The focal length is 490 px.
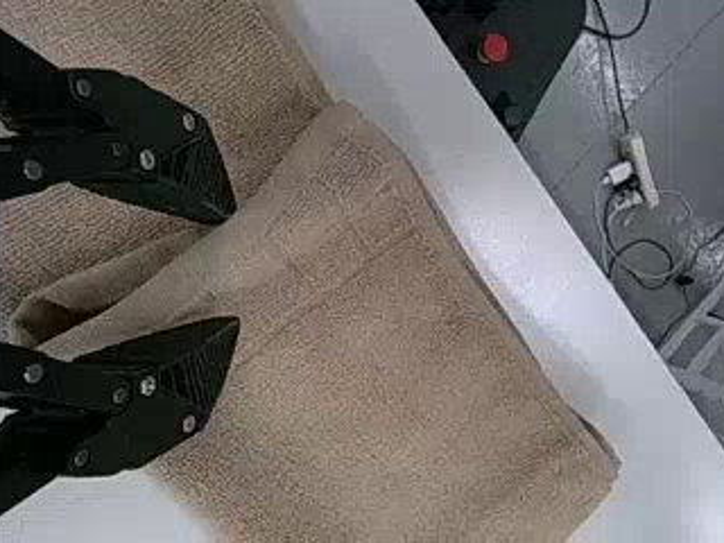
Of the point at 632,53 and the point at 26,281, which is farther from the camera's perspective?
the point at 632,53

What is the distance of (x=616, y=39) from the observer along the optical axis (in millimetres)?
1198

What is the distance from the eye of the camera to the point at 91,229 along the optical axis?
20.5 cm

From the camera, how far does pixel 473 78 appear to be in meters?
0.734

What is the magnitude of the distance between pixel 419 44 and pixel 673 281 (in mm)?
1460

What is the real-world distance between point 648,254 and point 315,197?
4.614ft

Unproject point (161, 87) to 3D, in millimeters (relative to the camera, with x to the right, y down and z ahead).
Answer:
(-79, -74, 202)

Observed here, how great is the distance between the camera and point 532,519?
0.868 feet

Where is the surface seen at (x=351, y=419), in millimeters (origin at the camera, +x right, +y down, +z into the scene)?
(-4, 72, 240)

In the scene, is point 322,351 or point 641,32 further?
point 641,32

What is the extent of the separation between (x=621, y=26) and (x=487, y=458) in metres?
1.330

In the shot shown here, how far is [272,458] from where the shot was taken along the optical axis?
9.19 inches

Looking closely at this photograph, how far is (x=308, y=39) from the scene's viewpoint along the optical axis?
0.722 ft

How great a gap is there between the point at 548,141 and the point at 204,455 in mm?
1178

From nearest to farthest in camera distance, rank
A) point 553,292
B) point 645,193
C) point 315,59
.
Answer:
point 315,59
point 553,292
point 645,193

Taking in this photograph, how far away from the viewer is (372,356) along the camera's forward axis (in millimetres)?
237

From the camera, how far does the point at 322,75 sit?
22.4 centimetres

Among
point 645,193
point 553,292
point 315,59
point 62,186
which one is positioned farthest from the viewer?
point 645,193

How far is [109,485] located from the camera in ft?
0.744

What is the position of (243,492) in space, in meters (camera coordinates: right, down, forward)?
(-0.054, 0.102, 0.233)

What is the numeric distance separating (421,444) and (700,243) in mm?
1511

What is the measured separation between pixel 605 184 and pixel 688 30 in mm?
492

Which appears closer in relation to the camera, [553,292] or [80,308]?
[80,308]
